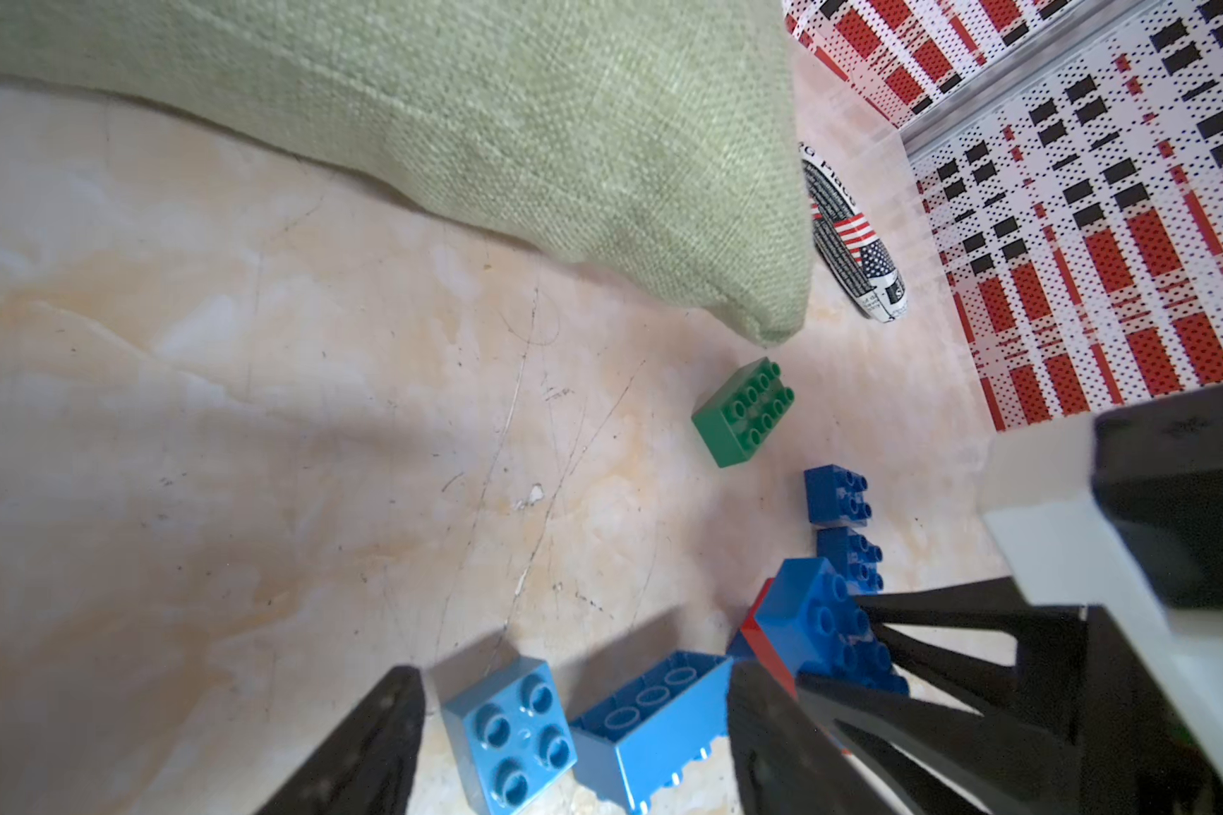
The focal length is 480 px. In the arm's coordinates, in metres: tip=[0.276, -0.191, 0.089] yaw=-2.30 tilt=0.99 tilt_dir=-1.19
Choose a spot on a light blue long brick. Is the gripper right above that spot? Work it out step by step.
Light blue long brick: at (651, 725)
Going straight down, the gripper lands at: (438, 661)
Offset right in the picture ≈ 0.064 m
Offset up in the picture ≈ -0.019 m
Picture right, in the arm's axes = (cos(yaw), sin(yaw)) = (cos(-2.30), sin(-2.30)) = (-0.666, -0.746)
Picture up, in the arm's axes = (-sin(yaw), cos(yaw)) = (0.746, -0.666)
Move = offset right * picture right + offset up * picture up = 0.064 * (-0.666, -0.746) + (-0.019) * (0.746, -0.666) = (-0.057, -0.035) m
New position = tip + move = (0.276, -0.191) + (-0.057, -0.035) = (0.219, -0.226) m
Length of the move = sqrt((-0.057)^2 + (-0.035)^2) = 0.067 m
Lined up (within 0.02 m)? 0.067 >= 0.02, so no
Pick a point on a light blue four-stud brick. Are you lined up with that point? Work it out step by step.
Light blue four-stud brick: at (512, 740)
Going straight down, the gripper lands at: (438, 661)
Offset right in the picture ≈ 0.017 m
Offset up in the picture ≈ -0.020 m
Picture right, in the arm's axes = (cos(yaw), sin(yaw)) = (cos(-2.30), sin(-2.30)) = (-0.666, -0.746)
Picture up, in the arm's axes = (-sin(yaw), cos(yaw)) = (0.746, -0.666)
Move = offset right * picture right + offset up * picture up = 0.017 * (-0.666, -0.746) + (-0.020) * (0.746, -0.666) = (-0.026, 0.001) m
New position = tip + move = (0.276, -0.191) + (-0.026, 0.001) = (0.250, -0.190) m
Length of the move = sqrt((-0.026)^2 + 0.001^2) = 0.026 m
Lined up (within 0.02 m)? 0.026 >= 0.02, so no
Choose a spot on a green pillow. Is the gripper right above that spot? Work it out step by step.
Green pillow: at (401, 109)
Going straight down, the gripper lands at: (438, 661)
Offset right in the picture ≈ -0.049 m
Offset up in the picture ≈ 0.113 m
Picture right, in the arm's axes = (cos(yaw), sin(yaw)) = (cos(-2.30), sin(-2.30)) = (-0.666, -0.746)
Picture up, in the arm's axes = (-sin(yaw), cos(yaw)) = (0.746, -0.666)
Move = offset right * picture right + offset up * picture up = -0.049 * (-0.666, -0.746) + 0.113 * (0.746, -0.666) = (0.117, -0.039) m
New position = tip + move = (0.276, -0.191) + (0.117, -0.039) = (0.393, -0.230) m
Length of the move = sqrt(0.117^2 + (-0.039)^2) = 0.123 m
Lined up (within 0.02 m)? 0.123 >= 0.02, so no
